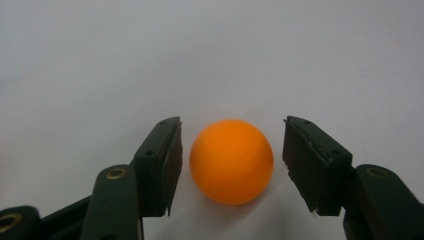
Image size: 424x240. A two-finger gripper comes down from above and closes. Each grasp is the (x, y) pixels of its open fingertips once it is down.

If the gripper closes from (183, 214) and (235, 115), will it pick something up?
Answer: Yes

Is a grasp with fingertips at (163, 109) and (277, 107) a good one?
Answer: No

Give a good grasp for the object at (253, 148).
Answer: [[174, 147], [284, 190]]

